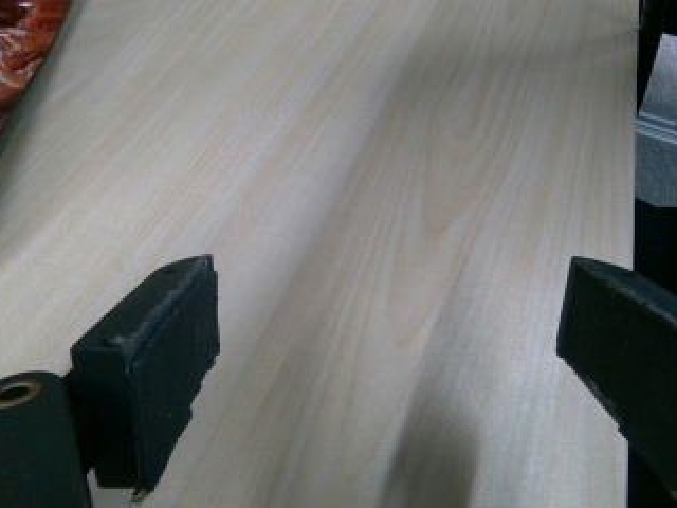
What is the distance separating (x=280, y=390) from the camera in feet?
0.411

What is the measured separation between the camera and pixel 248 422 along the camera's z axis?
12.1cm

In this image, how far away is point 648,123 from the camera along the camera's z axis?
1.097m

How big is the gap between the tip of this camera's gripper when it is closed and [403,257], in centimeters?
4.0

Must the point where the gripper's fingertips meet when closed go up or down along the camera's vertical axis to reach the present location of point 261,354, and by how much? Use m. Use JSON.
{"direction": "down", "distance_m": 0.022}

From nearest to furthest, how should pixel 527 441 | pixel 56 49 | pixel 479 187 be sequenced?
pixel 527 441 → pixel 479 187 → pixel 56 49

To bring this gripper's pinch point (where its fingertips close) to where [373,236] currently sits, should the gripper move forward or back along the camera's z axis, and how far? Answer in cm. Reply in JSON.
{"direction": "forward", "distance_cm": 4.3}

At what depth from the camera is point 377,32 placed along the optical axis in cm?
21.9

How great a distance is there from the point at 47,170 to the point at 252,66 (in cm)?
9.1

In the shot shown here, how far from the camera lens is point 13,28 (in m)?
0.192

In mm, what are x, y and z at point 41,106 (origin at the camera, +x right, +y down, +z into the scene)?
(-115, -57, 177)

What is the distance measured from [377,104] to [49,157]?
12.5cm

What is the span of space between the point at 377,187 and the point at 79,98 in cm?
12.3

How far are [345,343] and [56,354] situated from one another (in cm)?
8.0

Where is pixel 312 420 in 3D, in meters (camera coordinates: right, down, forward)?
(-0.007, 0.044, 0.122)

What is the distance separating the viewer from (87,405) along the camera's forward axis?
65mm

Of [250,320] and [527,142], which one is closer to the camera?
[250,320]

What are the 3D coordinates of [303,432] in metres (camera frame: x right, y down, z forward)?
(-0.009, 0.047, 0.120)

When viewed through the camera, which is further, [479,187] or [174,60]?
[174,60]

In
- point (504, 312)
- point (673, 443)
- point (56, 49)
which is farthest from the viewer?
point (56, 49)

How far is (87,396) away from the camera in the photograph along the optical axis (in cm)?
6.5

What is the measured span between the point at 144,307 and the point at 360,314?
0.251 ft

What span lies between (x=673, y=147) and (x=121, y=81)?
49.59 inches

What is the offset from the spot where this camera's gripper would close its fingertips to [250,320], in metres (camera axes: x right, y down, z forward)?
(-0.039, 0.013, 0.024)

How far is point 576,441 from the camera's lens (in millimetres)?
123

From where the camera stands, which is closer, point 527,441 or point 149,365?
point 149,365

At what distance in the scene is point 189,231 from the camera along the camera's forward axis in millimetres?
151
